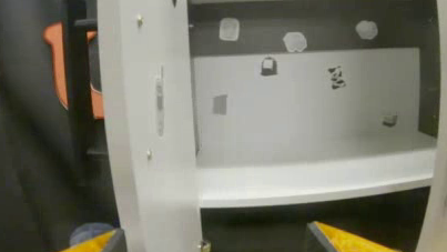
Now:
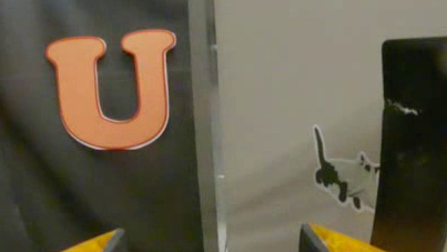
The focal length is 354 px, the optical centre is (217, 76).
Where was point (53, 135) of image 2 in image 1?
[51, 110]
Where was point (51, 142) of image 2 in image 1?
[49, 116]
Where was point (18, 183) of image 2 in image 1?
[18, 155]
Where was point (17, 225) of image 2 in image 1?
[16, 192]
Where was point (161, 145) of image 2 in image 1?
hidden
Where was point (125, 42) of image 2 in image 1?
hidden
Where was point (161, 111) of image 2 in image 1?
hidden
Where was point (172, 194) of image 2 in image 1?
hidden
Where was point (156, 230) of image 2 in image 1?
hidden
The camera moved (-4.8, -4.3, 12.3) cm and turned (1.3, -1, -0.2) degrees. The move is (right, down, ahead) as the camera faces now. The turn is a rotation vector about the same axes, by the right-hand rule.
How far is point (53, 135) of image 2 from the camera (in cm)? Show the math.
In image 1: (51, 110)
Lens distortion: too large to triangulate
Estimated depth ≈ 84.4 cm
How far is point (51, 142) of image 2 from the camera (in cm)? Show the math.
In image 1: (49, 116)
Lens distortion: too large to triangulate
Estimated depth ≈ 84.5 cm
